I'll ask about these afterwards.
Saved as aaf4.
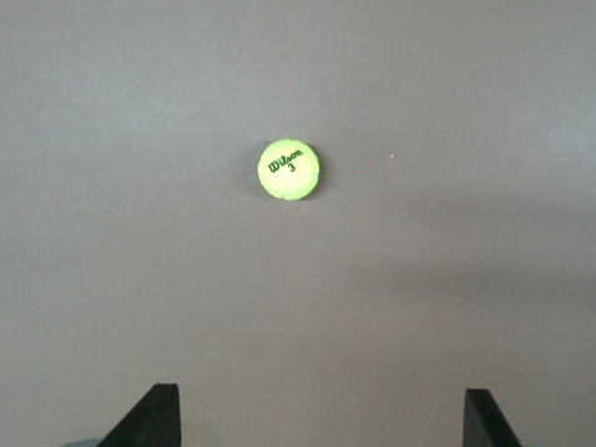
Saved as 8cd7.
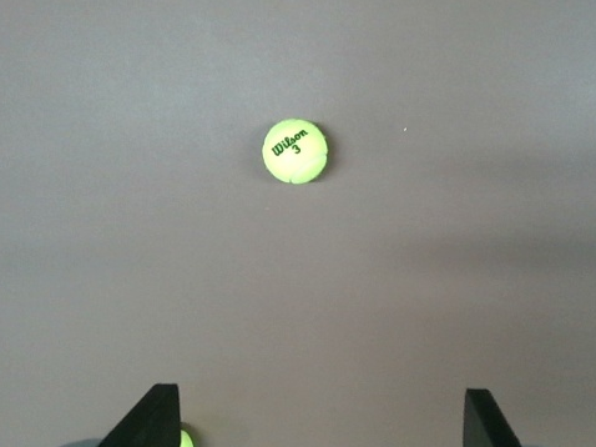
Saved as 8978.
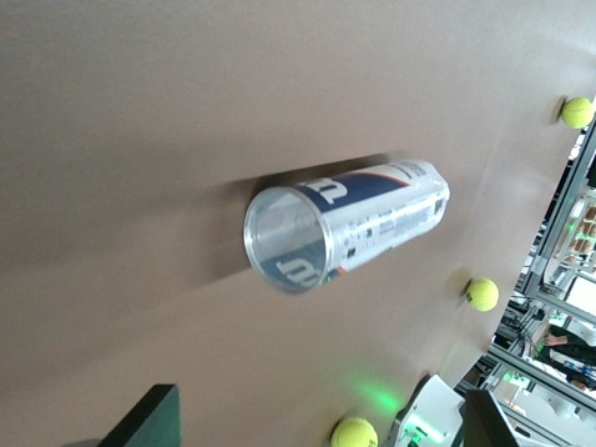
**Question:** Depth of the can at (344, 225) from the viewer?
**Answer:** 336 millimeters.

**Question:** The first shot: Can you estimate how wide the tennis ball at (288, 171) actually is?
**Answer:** 71 millimeters.

